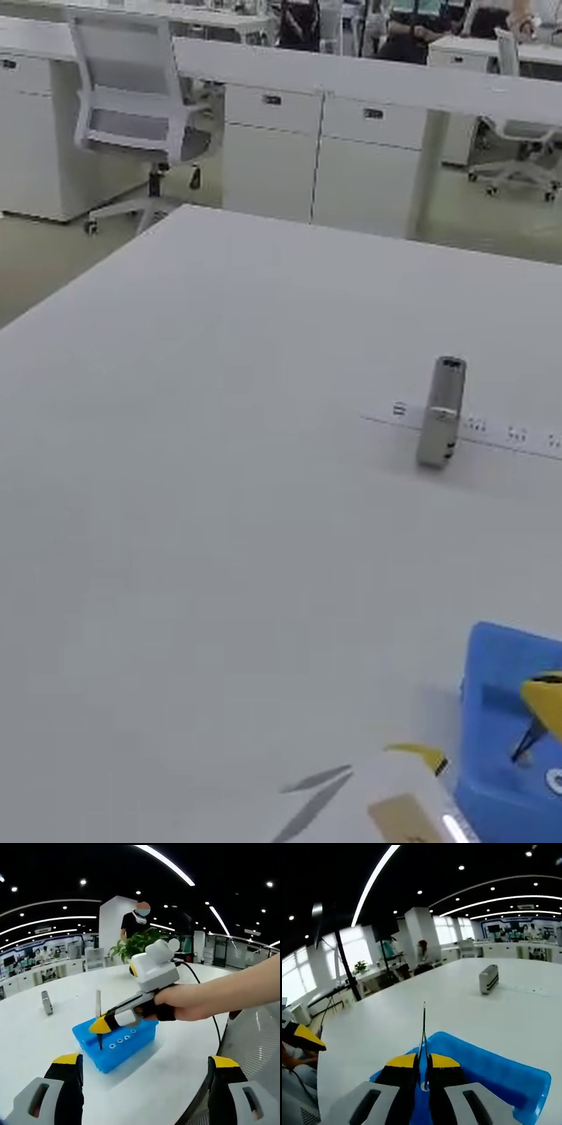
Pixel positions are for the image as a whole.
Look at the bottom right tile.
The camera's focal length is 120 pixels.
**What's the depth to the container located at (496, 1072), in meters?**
Somewhere near 0.094 meters.

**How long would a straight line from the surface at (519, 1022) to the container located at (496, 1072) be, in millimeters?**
Looks like 151 millimeters.

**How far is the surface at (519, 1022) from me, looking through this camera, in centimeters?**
Close to 18.8 centimeters.

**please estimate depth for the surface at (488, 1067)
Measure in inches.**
It's roughly 4.0 inches from the lens.

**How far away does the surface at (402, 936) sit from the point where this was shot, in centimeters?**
Looks like 452.1 centimeters.

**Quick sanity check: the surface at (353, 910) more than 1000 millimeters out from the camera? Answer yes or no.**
yes

